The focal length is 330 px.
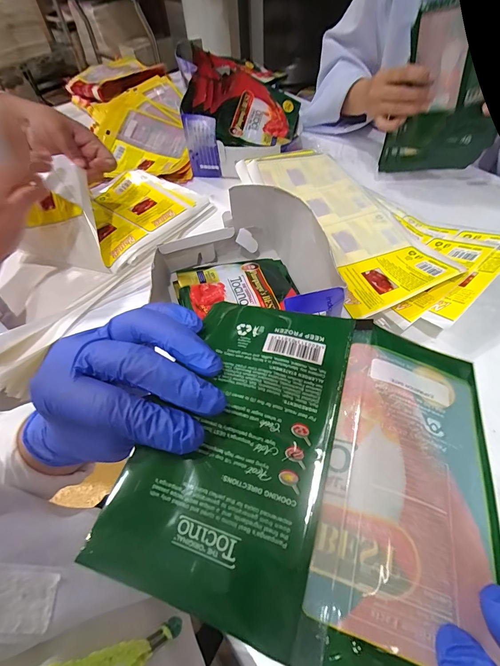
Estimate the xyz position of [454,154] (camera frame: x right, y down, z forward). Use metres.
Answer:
(0.350, -0.306, 0.556)

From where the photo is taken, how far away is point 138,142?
2.216 feet

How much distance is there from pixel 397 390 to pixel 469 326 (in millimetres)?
331

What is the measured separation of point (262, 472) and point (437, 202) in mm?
627

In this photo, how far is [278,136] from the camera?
0.63 meters

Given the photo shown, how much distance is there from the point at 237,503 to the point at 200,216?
0.50m

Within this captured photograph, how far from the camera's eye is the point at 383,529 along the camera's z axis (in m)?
0.12

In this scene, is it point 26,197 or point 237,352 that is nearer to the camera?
point 237,352

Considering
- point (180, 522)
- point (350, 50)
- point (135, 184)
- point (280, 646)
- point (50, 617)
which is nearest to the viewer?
point (280, 646)

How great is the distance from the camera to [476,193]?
0.58 m

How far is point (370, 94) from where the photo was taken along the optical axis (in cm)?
51.5

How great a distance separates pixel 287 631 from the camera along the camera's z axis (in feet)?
0.35

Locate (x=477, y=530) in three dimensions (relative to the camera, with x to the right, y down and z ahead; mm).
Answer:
(84, 73, 120)

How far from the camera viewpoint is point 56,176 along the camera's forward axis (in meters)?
0.45

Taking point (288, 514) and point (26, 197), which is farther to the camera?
point (26, 197)

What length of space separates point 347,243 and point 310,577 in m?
0.42

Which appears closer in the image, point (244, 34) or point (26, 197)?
point (26, 197)

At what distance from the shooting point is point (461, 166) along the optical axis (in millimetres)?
574

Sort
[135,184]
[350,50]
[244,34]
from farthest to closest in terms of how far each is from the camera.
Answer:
1. [244,34]
2. [350,50]
3. [135,184]

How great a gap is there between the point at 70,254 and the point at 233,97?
445 mm

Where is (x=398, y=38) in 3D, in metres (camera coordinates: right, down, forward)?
(0.281, -0.560, 0.618)

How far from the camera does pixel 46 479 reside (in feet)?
0.80

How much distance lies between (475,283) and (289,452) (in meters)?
0.36
